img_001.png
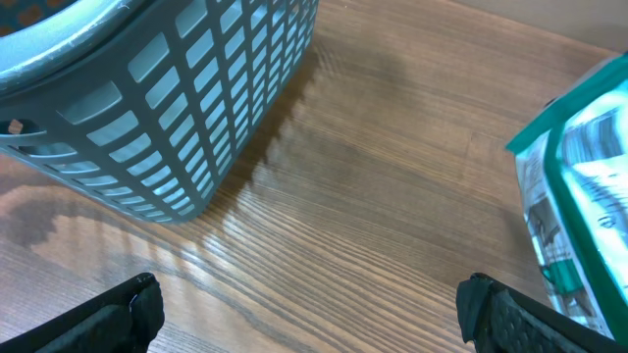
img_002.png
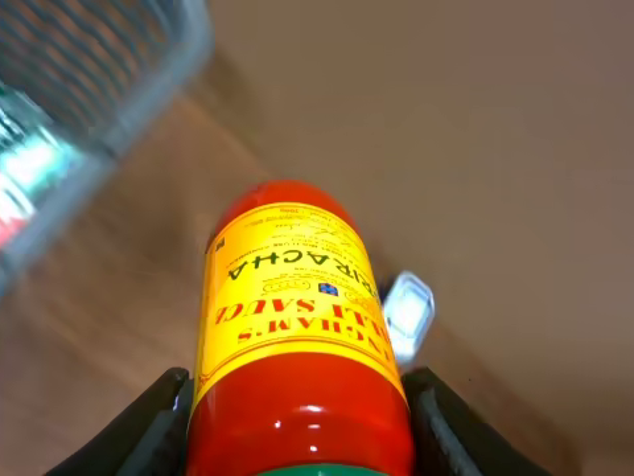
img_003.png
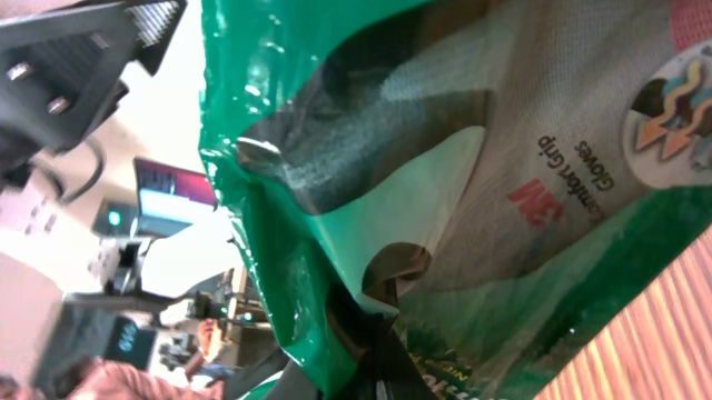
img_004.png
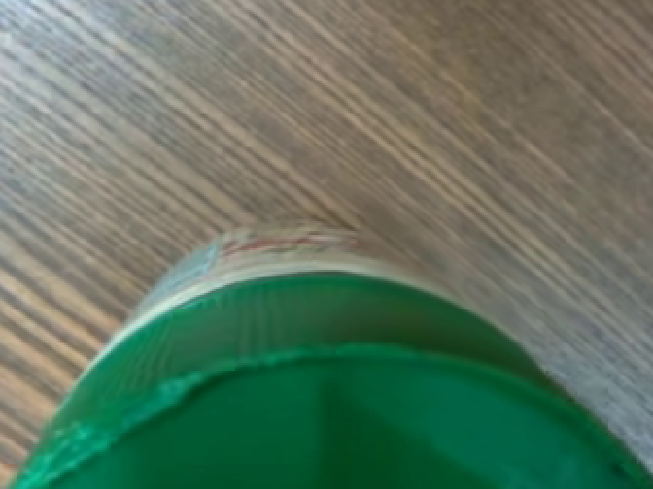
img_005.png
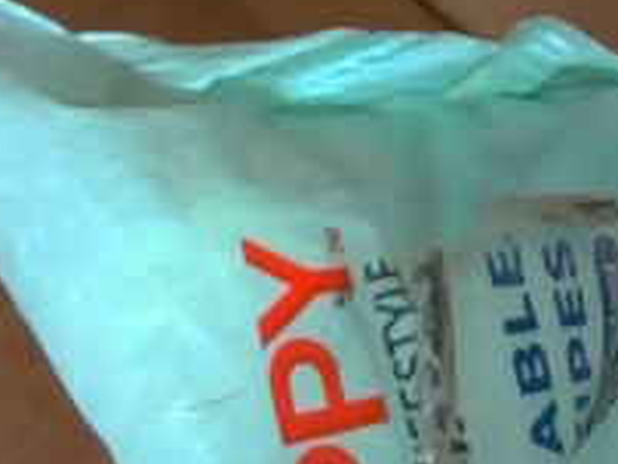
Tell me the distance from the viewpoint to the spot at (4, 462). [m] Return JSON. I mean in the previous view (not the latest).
{"value_m": 0.128}
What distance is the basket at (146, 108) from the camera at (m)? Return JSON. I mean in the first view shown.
{"value_m": 0.175}
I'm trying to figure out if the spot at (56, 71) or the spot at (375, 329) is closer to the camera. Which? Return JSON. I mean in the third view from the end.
{"value": "spot at (375, 329)"}
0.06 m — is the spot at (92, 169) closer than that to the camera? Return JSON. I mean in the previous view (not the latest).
{"value": false}
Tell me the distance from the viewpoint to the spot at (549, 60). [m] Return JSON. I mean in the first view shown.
{"value_m": 0.524}
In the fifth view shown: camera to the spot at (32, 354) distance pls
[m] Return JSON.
{"value_m": 0.205}
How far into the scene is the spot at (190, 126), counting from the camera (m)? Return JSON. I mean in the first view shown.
{"value_m": 0.231}
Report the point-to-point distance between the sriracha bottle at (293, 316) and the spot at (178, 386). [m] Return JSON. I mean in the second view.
{"value_m": 0.027}
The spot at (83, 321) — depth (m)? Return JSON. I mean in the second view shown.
{"value_m": 0.466}
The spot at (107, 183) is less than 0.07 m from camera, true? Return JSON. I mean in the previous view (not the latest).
{"value": false}
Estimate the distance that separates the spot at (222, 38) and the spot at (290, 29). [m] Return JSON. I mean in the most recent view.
{"value_m": 0.016}
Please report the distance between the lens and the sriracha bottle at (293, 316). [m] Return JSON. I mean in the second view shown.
{"value_m": 0.094}
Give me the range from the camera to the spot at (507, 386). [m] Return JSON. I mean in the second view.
{"value_m": 0.924}
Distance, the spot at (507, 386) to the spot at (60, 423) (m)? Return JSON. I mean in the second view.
{"value_m": 0.845}
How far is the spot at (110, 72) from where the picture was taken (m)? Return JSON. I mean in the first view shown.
{"value_m": 0.143}
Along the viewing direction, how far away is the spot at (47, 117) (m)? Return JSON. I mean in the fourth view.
{"value_m": 0.121}
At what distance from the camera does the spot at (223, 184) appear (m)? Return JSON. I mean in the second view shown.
{"value_m": 0.638}
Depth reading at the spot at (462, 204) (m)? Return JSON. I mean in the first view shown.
{"value_m": 0.397}
